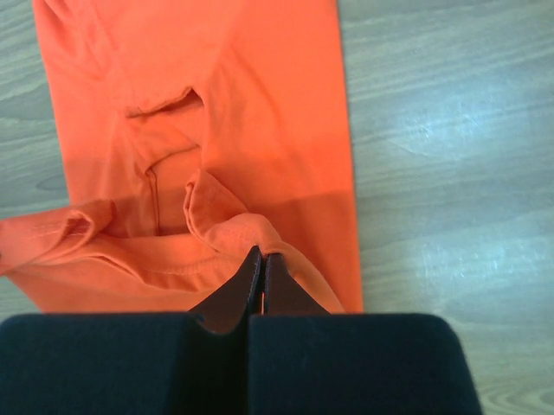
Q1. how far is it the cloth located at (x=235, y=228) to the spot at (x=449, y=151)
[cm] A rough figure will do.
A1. Just about 15 cm.

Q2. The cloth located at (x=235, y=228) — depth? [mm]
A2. 152 mm.

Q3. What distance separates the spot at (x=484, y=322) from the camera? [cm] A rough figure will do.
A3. Estimated at 23 cm.

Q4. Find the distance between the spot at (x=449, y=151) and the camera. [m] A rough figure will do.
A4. Somewhere near 0.22 m.

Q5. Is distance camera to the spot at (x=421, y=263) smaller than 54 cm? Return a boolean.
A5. true

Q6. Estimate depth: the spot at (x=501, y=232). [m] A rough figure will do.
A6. It's about 0.22 m away.

